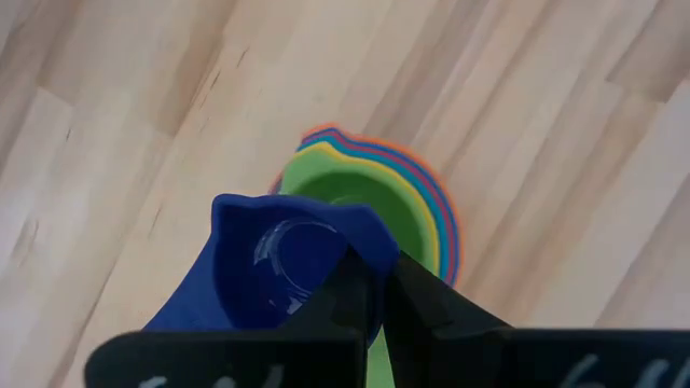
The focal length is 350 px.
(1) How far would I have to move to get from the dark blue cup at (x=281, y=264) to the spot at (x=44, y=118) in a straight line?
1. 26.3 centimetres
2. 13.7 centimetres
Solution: 1. 26.3 centimetres
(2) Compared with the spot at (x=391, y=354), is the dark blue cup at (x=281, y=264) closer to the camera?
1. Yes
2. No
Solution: 2. No
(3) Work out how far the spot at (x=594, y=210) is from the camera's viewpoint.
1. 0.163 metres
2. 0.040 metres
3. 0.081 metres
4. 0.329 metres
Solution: 1. 0.163 metres
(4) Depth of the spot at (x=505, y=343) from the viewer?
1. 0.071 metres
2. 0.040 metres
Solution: 2. 0.040 metres
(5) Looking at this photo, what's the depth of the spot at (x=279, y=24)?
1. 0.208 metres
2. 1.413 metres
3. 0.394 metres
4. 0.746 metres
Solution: 1. 0.208 metres
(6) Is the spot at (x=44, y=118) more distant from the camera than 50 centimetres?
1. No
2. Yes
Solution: 1. No
